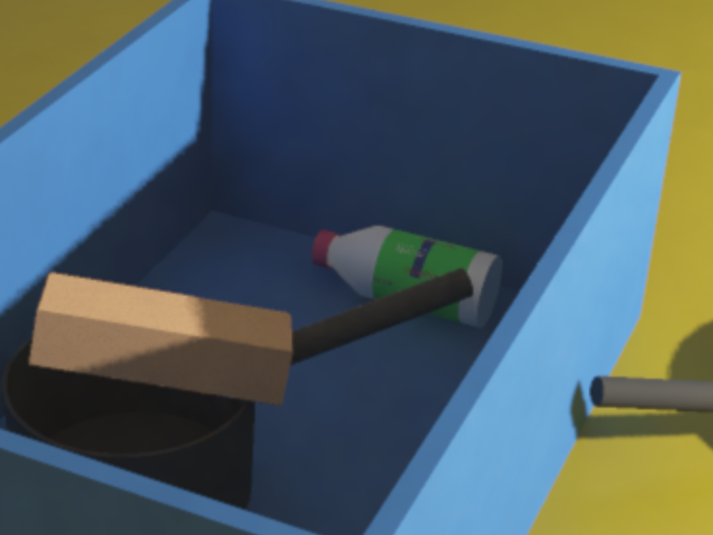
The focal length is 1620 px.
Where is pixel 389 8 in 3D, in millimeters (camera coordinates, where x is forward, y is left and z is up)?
(1855, -37, 294)

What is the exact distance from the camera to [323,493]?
1.13 m

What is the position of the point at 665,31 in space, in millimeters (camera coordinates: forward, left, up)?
(1828, -342, 261)

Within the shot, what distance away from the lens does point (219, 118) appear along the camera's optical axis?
140.1 centimetres

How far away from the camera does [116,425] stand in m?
1.18

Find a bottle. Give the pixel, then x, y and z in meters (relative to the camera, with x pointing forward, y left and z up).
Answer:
(410, 263), at (1.297, -0.043, 0.003)

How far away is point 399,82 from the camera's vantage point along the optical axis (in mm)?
1312

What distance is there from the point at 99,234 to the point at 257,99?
0.20 m

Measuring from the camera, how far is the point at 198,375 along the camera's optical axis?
1.03m

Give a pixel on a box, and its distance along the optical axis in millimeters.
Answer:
(163, 338), 1022 millimeters

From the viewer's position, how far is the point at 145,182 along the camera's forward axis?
4.313 feet

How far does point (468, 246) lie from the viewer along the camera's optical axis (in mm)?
1363

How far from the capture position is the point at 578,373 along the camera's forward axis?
45.03 inches
